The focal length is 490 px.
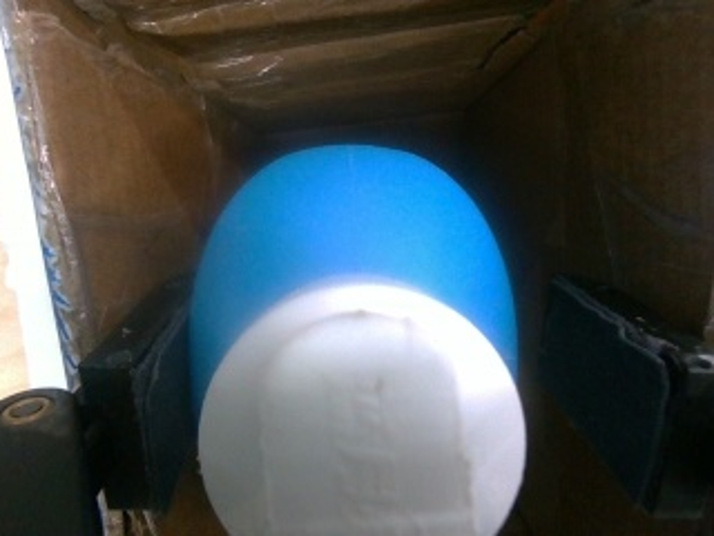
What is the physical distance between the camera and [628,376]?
0.075 metres

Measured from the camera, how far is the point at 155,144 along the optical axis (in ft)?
0.342

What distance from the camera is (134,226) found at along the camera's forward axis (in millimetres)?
82

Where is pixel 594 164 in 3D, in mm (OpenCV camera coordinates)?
(52, -23, 109)

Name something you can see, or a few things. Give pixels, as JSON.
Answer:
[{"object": "blue bottle", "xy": [358, 235]}]

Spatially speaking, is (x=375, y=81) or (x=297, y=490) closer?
(x=297, y=490)

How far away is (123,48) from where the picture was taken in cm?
9.2

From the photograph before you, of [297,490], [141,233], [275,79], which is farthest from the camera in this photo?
[275,79]

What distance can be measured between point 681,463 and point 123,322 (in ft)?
0.276

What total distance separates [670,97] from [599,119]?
0.071 ft

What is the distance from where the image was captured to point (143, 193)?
0.099 metres

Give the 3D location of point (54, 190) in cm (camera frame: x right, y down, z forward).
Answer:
(-4.6, -1.2, 7.1)

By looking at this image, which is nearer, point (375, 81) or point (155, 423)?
point (155, 423)

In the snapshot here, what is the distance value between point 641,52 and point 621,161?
20 millimetres

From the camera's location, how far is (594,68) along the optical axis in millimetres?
105

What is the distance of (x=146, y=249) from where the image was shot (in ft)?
0.281

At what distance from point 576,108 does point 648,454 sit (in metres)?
0.078

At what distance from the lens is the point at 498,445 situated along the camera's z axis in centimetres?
5.9
